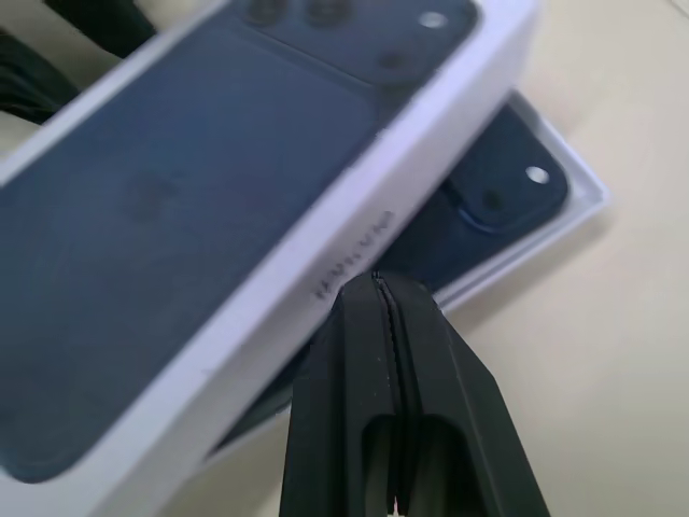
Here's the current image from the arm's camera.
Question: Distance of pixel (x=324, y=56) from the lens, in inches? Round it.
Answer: Approximately 4 in.

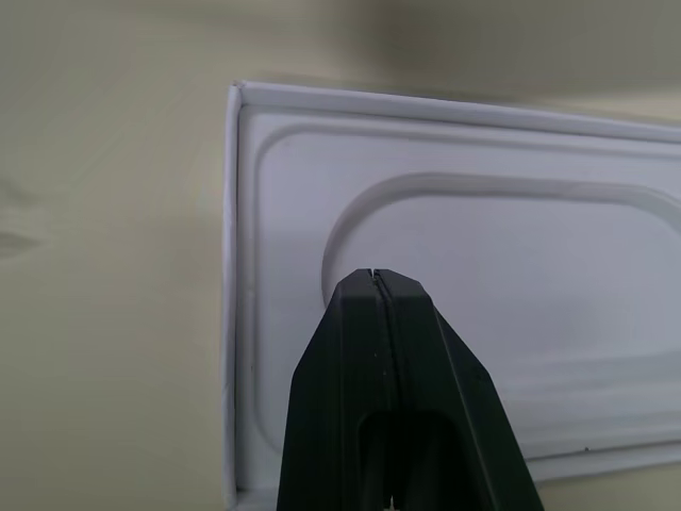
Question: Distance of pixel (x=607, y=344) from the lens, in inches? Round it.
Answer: Approximately 5 in.

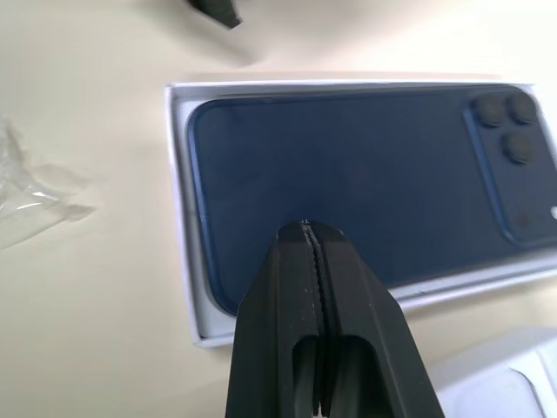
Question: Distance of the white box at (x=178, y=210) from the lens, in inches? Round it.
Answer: Approximately 5 in.

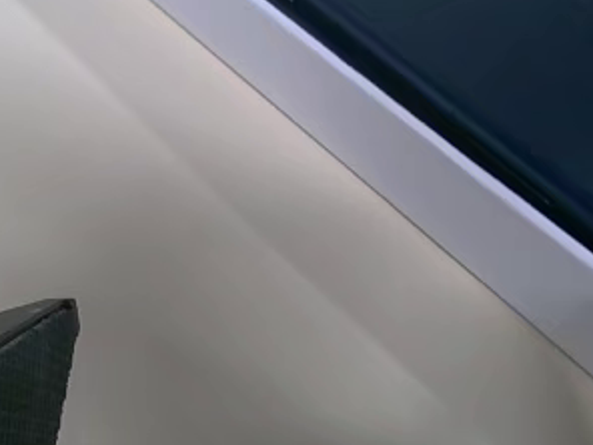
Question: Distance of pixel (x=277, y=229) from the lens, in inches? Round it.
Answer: Approximately 5 in.

